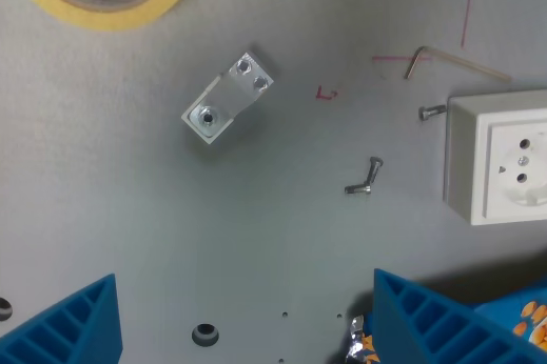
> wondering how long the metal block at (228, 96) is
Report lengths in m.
0.052
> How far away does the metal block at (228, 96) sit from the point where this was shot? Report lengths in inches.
13.6
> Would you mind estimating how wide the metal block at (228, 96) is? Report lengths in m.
0.021
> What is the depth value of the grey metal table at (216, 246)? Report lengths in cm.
40.7
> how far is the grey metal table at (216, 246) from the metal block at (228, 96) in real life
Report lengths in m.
0.103
